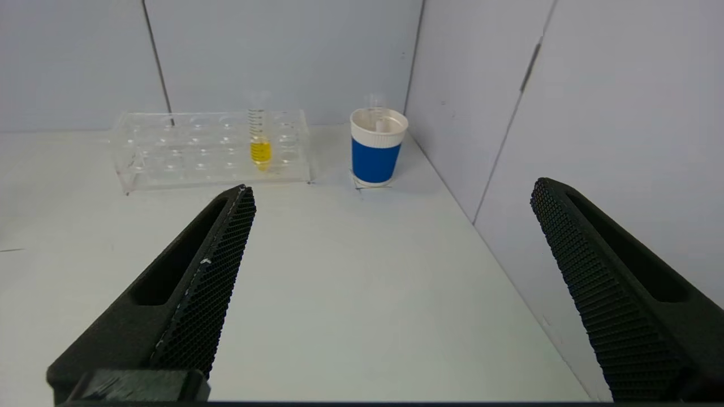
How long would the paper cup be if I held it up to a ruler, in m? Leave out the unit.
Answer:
0.107
